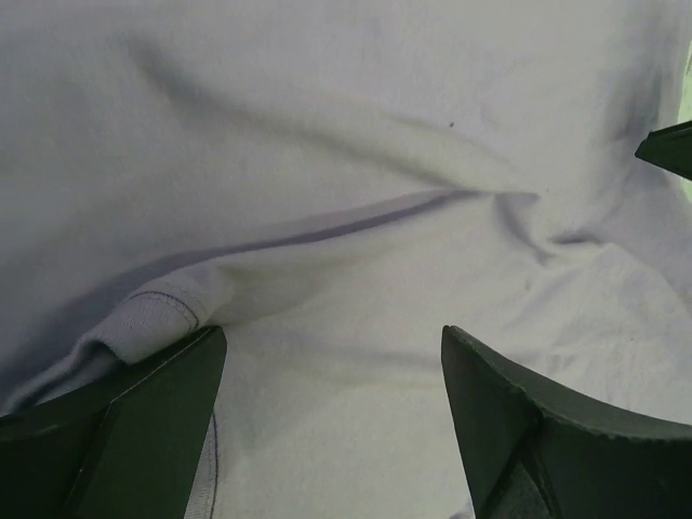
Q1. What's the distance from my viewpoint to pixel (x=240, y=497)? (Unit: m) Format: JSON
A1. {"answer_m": 0.172}

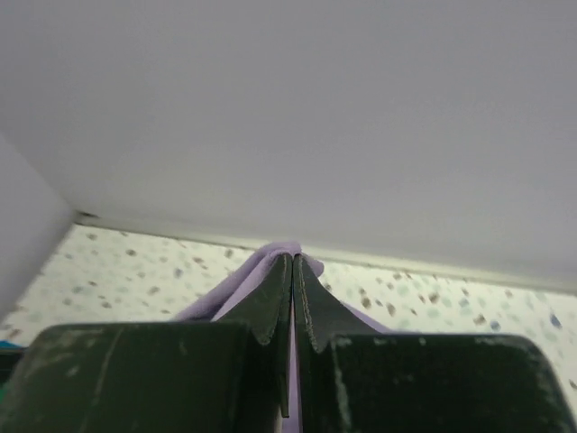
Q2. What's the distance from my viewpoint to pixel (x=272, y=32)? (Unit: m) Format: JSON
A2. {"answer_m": 0.381}

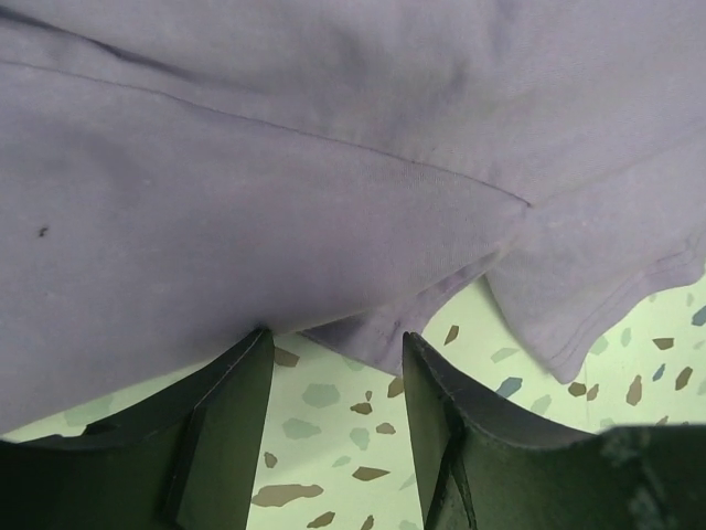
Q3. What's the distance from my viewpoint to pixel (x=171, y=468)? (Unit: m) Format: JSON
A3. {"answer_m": 0.066}

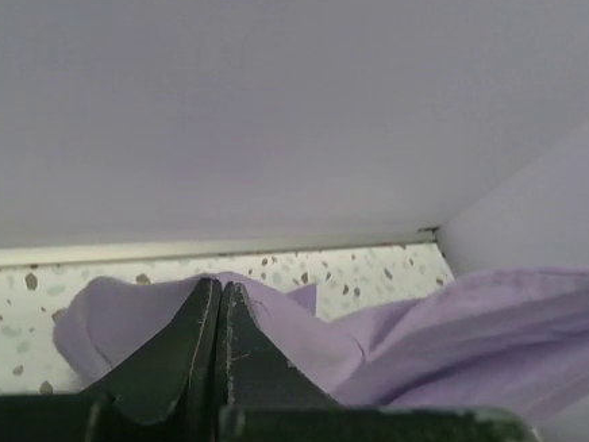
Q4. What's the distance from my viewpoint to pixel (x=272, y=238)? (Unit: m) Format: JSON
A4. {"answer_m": 0.783}

